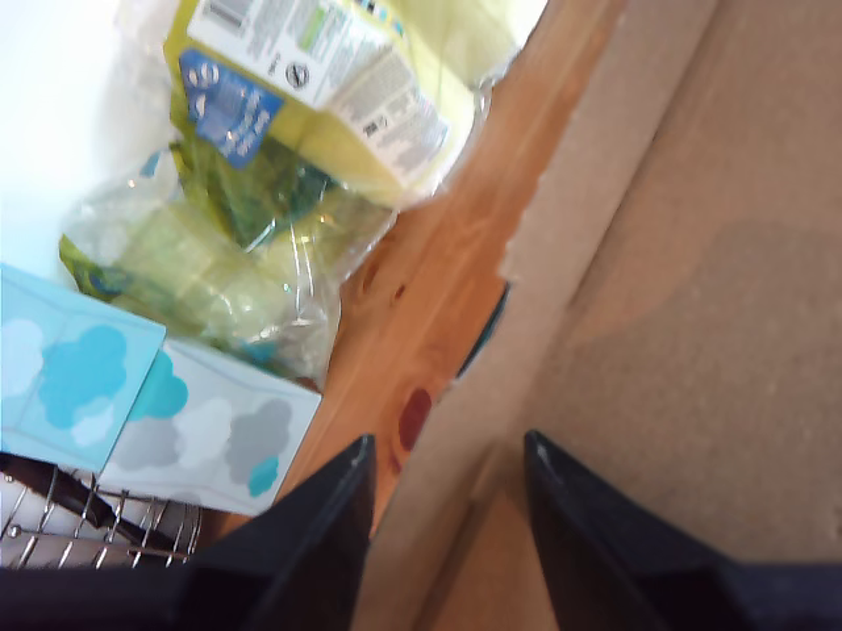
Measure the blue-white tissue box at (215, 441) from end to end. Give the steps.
Actual size ≈ 11.8 cm
Edge pixels: (135, 406), (285, 473)
Size in the image = √((285 - 135)² + (473 - 406)²) = 164 px
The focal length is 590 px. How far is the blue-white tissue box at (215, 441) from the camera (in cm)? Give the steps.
Distance from the camera = focal length × actual size / size in the image = 590 × 11.8 / 164 = 42.5 cm
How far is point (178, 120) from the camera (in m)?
0.363
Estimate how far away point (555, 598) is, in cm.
11.0
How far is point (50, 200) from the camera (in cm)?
42.4
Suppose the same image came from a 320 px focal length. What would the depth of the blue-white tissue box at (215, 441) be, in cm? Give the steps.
Distance from the camera = focal length × actual size / size in the image = 320 × 11.8 / 164 = 23.0 cm
